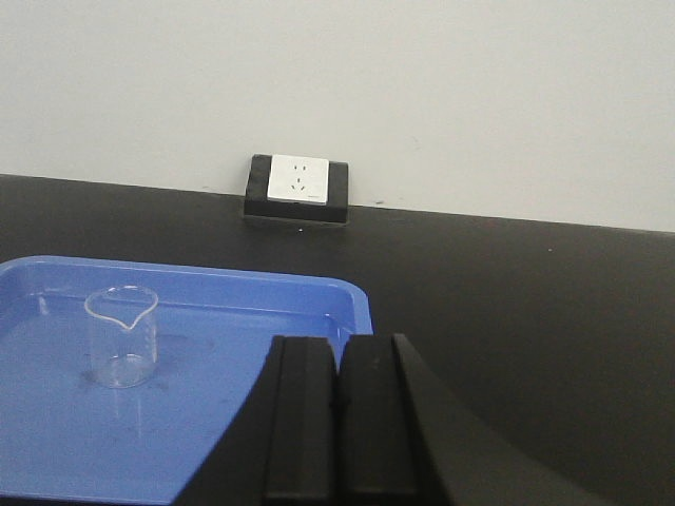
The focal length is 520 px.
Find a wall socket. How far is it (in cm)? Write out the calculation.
Location: (301, 179)
Opposite edges: (269, 177), (327, 181)
Span in pixels = √((327 − 269)² + (181 − 177)²) = 58 px
True span ≈ 8.6 cm
Distance from the camera = focal length × true span ÷ span in pixels = 520 × 8.6 ÷ 58 = 77.1 cm
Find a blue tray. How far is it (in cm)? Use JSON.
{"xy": [190, 427], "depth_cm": 35.9}
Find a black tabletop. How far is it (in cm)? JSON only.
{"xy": [527, 317], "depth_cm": 55.6}
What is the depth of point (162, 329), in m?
0.46
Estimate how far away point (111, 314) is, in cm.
39.8
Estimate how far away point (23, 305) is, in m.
0.47
